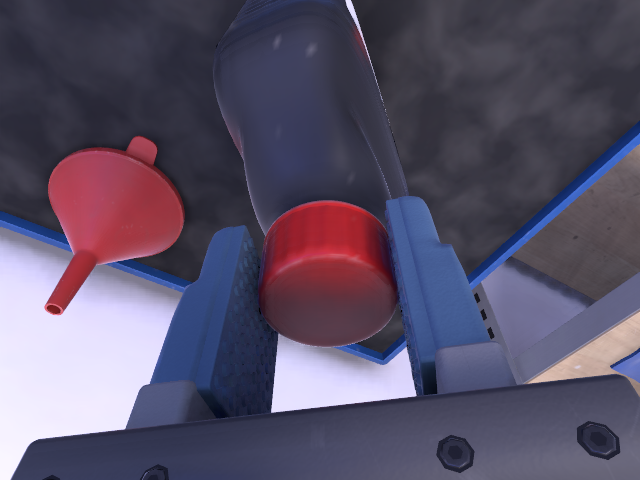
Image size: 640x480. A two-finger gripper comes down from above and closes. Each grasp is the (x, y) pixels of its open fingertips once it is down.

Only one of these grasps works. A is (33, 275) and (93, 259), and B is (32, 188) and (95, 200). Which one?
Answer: A

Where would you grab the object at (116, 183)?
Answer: [[17, 238], [135, 296]]

